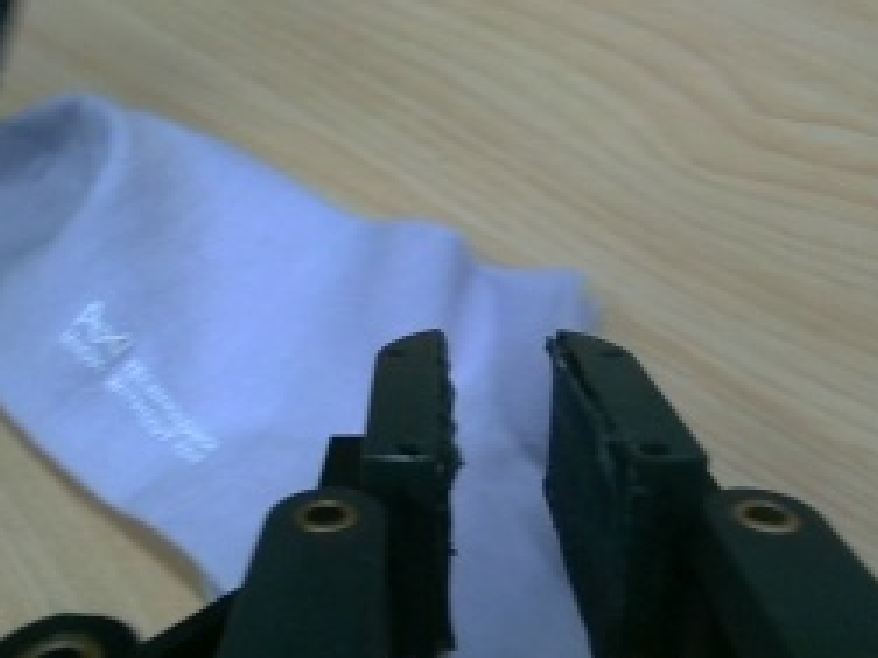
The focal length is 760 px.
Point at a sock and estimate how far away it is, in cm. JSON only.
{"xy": [173, 302], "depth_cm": 17.4}
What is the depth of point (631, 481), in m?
0.074
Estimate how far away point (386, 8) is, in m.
0.229
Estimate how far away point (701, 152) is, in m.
0.185
